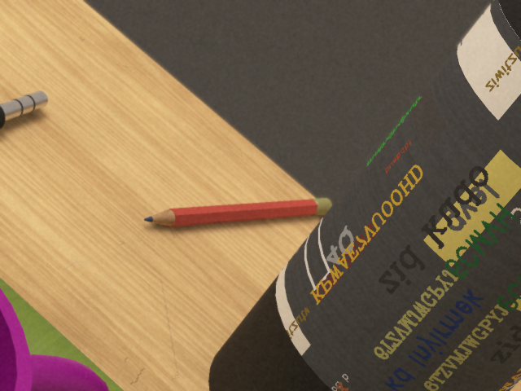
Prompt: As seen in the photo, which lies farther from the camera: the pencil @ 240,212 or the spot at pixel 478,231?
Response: The pencil @ 240,212, it's more distant.

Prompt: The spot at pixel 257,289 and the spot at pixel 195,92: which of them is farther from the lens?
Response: The spot at pixel 195,92 is more distant.

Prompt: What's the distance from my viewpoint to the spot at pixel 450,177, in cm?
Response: It's 32.2 cm away.

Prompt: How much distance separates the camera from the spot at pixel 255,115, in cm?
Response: Estimated at 265.4 cm.

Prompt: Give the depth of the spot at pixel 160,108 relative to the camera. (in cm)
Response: Maybe 50.6 cm.

